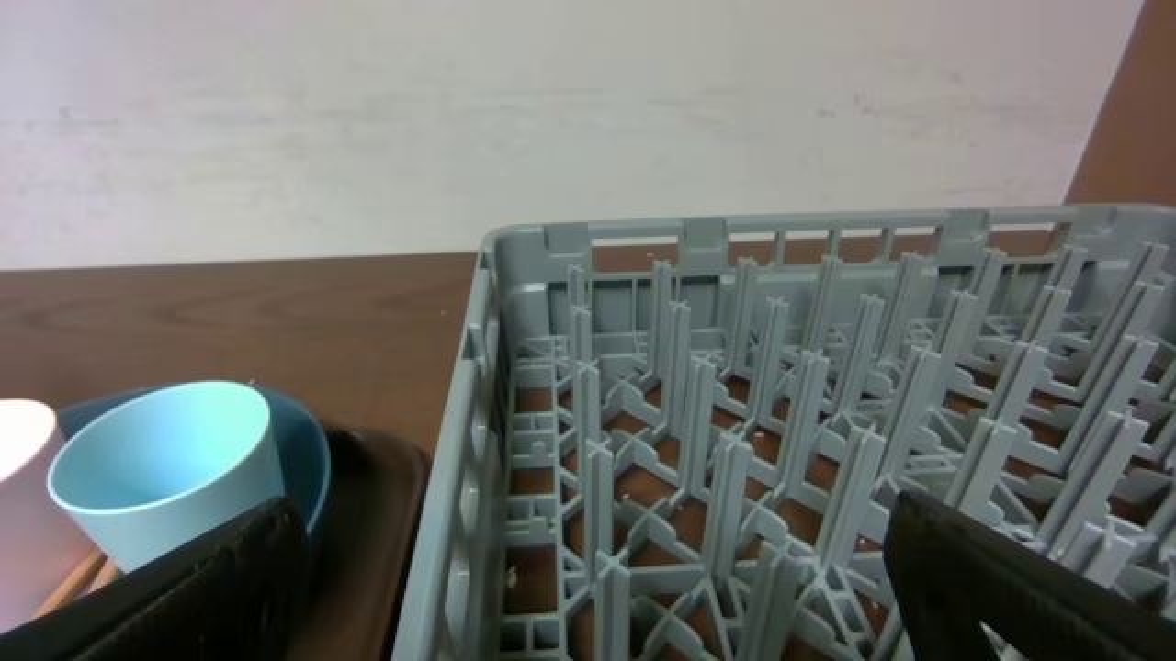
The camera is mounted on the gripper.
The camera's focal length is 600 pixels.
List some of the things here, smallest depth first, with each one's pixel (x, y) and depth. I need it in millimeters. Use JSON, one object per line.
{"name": "light blue cup", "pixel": [157, 470], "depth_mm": 265}
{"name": "dark blue bowl", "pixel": [302, 443], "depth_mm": 302}
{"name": "gray plastic dish rack", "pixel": [686, 437], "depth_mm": 304}
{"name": "dark brown tray", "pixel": [379, 480], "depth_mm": 336}

